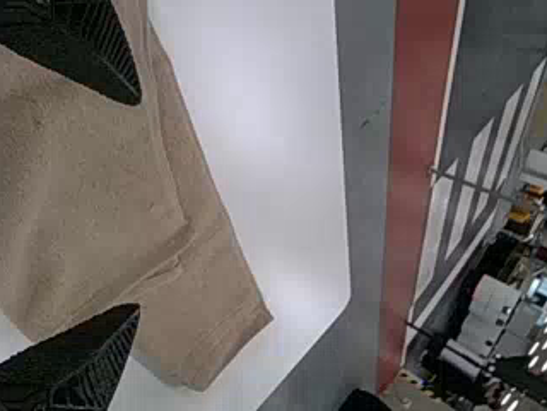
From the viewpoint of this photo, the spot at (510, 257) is 6.936 m away.
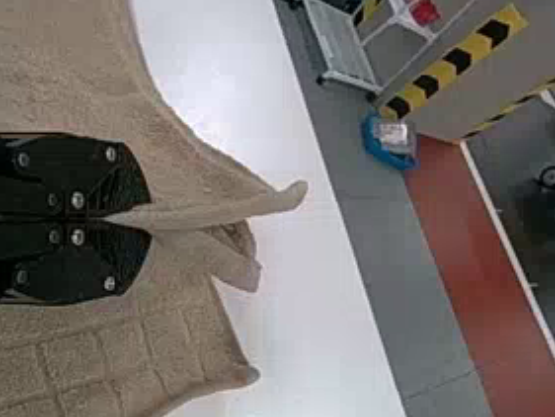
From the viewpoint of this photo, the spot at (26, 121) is 0.281 m away.
